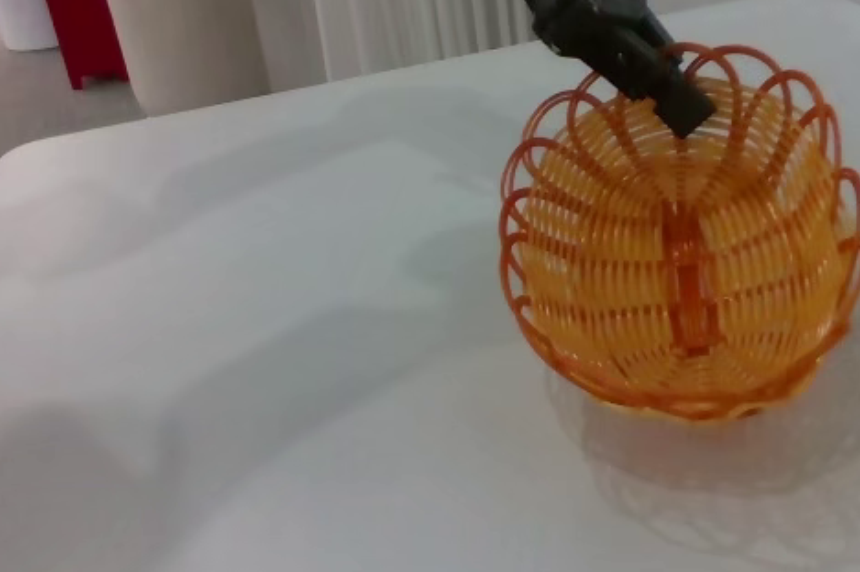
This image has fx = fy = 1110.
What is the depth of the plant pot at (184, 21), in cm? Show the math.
True size ≈ 22.7 cm
Edge pixels: (118, 36), (251, 10)
Apparent size = √((251 - 118)² + (36 - 10)²) = 136 px
Distance = focal length × true size / apparent size = 1110 × 22.7 / 136 = 185.3 cm
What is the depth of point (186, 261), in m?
0.559
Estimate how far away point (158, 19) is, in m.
1.842
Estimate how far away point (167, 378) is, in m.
0.467
